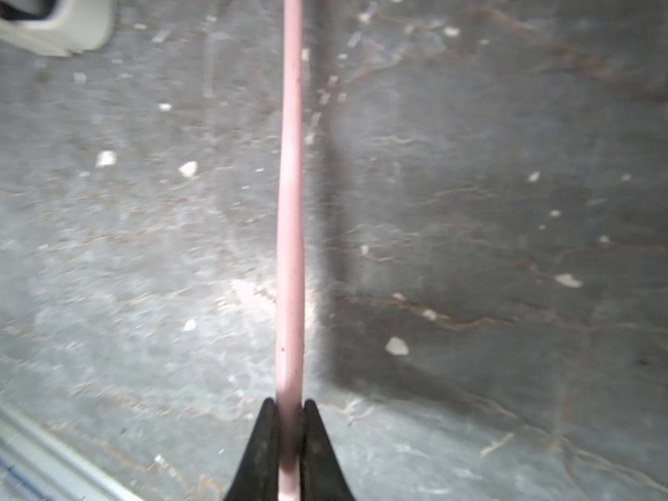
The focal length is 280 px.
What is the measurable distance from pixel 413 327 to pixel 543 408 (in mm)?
47

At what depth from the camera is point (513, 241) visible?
0.322 ft

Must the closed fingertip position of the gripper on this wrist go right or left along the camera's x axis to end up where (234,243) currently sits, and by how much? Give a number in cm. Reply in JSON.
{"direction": "left", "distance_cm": 3.1}

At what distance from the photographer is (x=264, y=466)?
6.2cm

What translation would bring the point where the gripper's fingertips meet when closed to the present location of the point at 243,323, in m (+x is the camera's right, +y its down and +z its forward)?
(-0.029, -0.019, 0.032)

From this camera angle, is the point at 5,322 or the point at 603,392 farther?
the point at 5,322

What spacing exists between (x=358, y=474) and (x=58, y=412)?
213 mm

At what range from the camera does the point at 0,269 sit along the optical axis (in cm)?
16.3

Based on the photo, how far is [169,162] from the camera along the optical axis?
12.0 cm

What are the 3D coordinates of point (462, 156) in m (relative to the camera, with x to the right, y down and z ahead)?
(0.040, -0.028, 0.097)

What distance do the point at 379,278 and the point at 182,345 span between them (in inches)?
4.16

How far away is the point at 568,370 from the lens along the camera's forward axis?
10.2cm

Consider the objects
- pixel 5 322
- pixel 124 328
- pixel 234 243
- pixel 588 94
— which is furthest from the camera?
pixel 5 322

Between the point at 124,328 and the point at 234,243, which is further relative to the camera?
the point at 124,328

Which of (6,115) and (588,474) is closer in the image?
(588,474)

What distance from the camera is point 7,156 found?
5.64 inches

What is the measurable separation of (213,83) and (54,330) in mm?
183

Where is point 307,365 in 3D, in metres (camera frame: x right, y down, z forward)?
(-0.012, 0.047, 0.122)

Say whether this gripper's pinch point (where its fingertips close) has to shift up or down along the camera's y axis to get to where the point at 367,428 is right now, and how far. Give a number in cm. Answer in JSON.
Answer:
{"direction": "down", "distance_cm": 1.9}

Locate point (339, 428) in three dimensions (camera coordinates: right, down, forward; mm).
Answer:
(1, 72, 124)

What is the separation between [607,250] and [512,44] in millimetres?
62

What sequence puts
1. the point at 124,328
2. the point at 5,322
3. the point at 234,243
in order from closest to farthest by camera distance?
the point at 234,243, the point at 124,328, the point at 5,322

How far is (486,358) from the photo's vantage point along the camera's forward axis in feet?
0.349

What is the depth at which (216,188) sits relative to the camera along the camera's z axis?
0.384 ft

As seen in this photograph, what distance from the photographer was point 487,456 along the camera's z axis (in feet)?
0.368

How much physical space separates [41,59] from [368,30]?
16.8 centimetres

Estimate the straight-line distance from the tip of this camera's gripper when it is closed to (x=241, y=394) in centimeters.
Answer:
5.3
